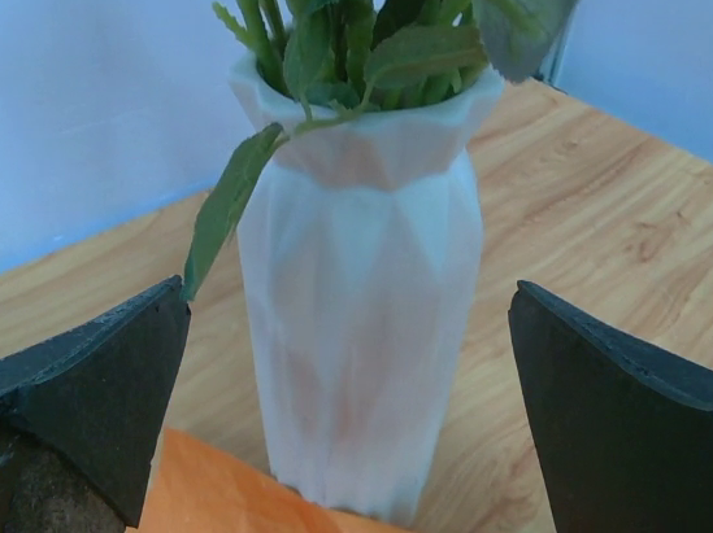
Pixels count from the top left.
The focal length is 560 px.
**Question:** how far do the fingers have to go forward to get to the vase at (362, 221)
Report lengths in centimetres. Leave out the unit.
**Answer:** 1

